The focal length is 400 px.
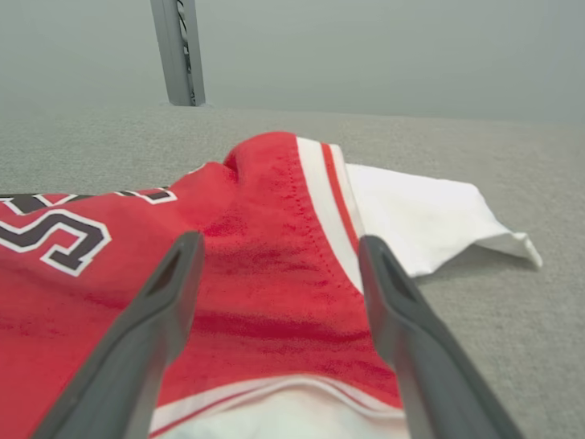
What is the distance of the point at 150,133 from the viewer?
316 mm

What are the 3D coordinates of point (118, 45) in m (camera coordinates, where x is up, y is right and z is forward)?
(0.273, -0.273, 0.604)

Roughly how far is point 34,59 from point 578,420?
790 millimetres

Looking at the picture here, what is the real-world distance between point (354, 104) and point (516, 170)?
39.0cm

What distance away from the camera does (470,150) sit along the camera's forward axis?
1.012 feet

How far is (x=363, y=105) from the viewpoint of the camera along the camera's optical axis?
636 mm

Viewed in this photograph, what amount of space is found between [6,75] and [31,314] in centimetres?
67.9

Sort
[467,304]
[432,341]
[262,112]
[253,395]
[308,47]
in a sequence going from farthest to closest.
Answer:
[308,47] > [262,112] > [467,304] > [253,395] > [432,341]

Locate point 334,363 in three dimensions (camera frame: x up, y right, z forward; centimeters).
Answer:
(-5.6, 1.6, 15.3)

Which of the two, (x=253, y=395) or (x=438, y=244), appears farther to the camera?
(x=438, y=244)

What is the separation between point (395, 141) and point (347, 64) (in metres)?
0.33

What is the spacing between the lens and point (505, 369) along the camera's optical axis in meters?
0.16

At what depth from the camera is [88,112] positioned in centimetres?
35.8

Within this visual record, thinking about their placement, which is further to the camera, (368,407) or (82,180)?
(82,180)

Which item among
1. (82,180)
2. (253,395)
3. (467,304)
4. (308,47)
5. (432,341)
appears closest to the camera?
(432,341)

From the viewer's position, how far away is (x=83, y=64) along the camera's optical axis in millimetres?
625

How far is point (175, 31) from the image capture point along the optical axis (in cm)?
59.4

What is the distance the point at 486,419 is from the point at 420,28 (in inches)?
23.77

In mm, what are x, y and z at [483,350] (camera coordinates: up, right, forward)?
(-55, 81, 165)

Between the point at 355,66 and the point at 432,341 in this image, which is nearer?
the point at 432,341

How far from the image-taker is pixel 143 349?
0.07m

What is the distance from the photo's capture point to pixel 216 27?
587 mm
